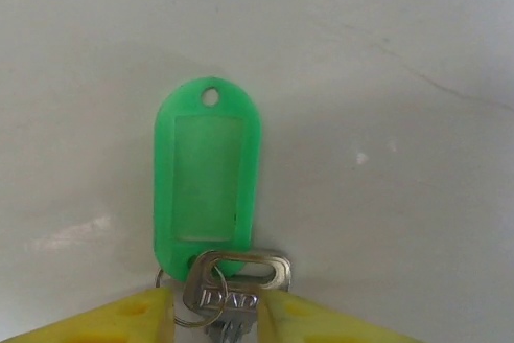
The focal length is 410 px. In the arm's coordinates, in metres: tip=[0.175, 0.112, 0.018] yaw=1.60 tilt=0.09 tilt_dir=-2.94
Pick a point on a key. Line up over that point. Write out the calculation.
Key: pixel (204, 292)
Spot straight below the gripper: (218, 298)
Error right in the image ≈ -0.003 m
Error up in the image ≈ 0.002 m
Image right, in the arm's axes = (cos(yaw), sin(yaw)) = (cos(1.60), sin(1.60)) = (-0.029, 1.000)
Image up, in the arm's axes = (-sin(yaw), cos(yaw)) = (-1.000, -0.029)
Move = error right * image right + error up * image up = -0.003 * (-0.029, 1.000) + 0.002 * (-1.000, -0.029) = (-0.002, -0.003) m
Goal = tip + move = (0.175, 0.112) + (-0.002, -0.003) = (0.173, 0.109) m
Length of the move = sqrt((-0.002)^2 + (-0.003)^2) = 0.004 m
Lined up before moving (within 0.02 m)? 0.004 < 0.02, so yes
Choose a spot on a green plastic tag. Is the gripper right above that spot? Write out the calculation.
Green plastic tag: pixel (208, 122)
Spot straight below the gripper: (218, 298)
Error right in the image ≈ -0.003 m
Error up in the image ≈ 0.043 m
Image right, in the arm's axes = (cos(yaw), sin(yaw)) = (cos(1.60), sin(1.60)) = (-0.029, 1.000)
Image up, in the arm's axes = (-sin(yaw), cos(yaw)) = (-1.000, -0.029)
Move = error right * image right + error up * image up = -0.003 * (-0.029, 1.000) + 0.043 * (-1.000, -0.029) = (-0.043, -0.004) m
Goal = tip + move = (0.175, 0.112) + (-0.043, -0.004) = (0.132, 0.108) m
Length of the move = sqrt((-0.043)^2 + (-0.004)^2) = 0.043 m
Lined up (within 0.02 m)? 0.043 >= 0.02, so no
